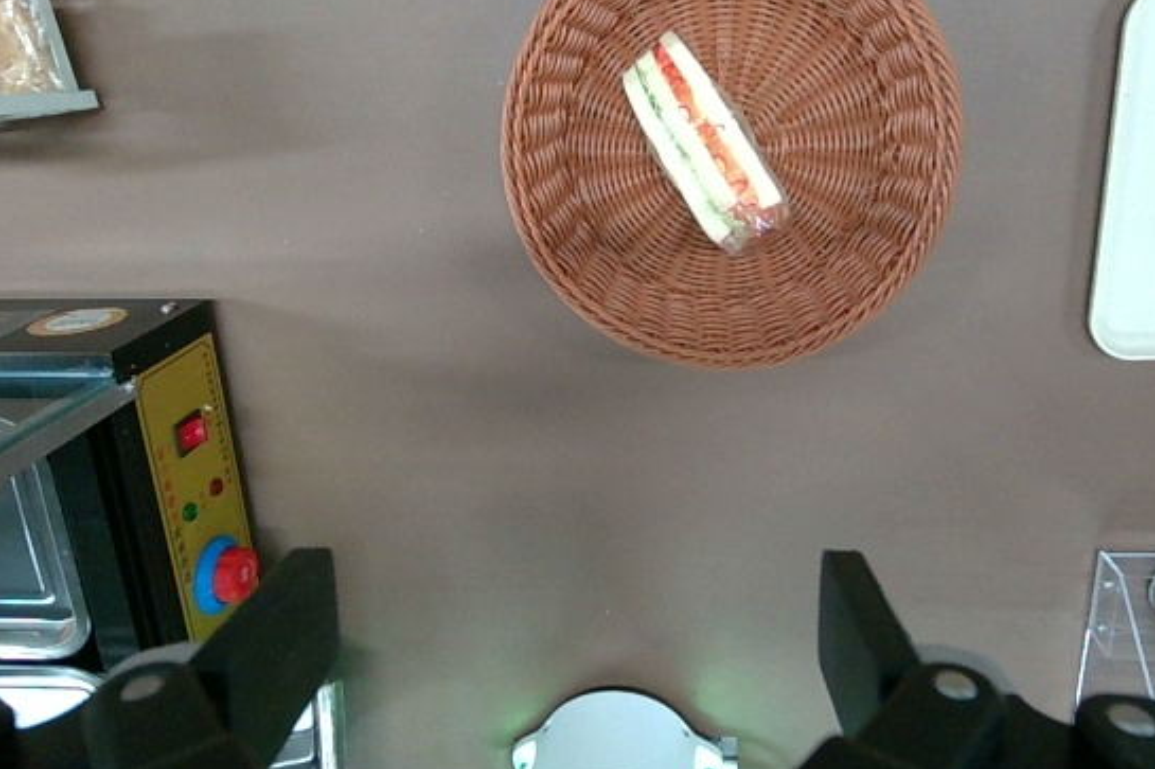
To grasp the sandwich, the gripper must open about 54 mm.
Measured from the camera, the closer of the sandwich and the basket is the sandwich.
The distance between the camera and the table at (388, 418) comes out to 662 mm.
